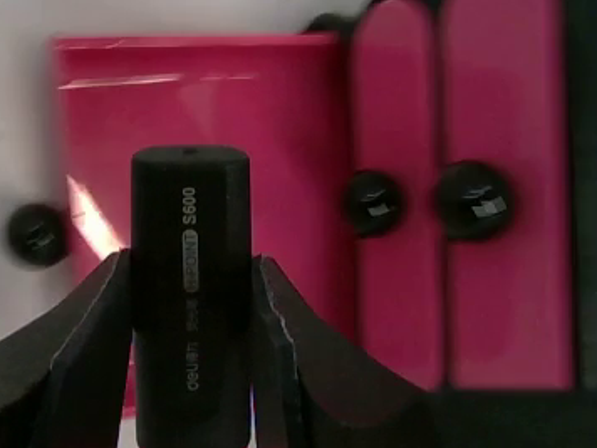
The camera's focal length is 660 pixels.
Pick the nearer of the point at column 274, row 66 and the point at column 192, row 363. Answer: The point at column 192, row 363.
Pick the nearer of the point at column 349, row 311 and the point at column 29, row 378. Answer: The point at column 29, row 378.
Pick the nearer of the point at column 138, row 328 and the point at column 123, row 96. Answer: The point at column 138, row 328.
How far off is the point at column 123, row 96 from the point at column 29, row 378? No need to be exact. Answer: 26 cm.
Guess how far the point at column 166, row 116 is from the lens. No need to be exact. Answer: 33 cm.
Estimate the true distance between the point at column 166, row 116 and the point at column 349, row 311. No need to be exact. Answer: 15 cm.
